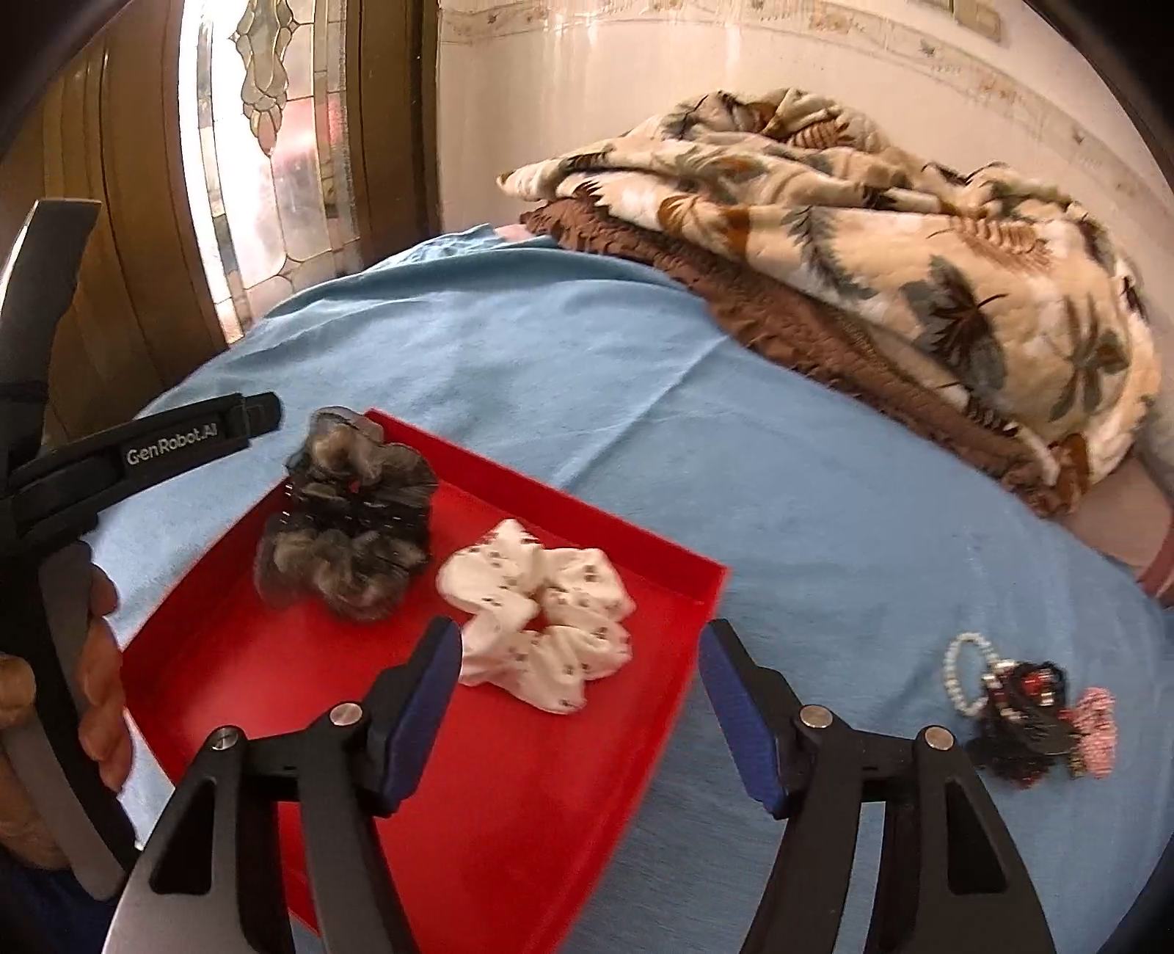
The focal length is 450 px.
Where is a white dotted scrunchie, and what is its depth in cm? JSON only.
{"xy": [507, 577], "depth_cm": 19.1}
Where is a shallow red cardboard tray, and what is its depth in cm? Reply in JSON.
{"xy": [515, 820], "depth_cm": 15.3}
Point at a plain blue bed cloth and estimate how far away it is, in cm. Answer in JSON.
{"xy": [585, 372], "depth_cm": 38.3}
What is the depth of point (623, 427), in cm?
33.1
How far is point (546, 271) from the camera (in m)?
0.493
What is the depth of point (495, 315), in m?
0.450
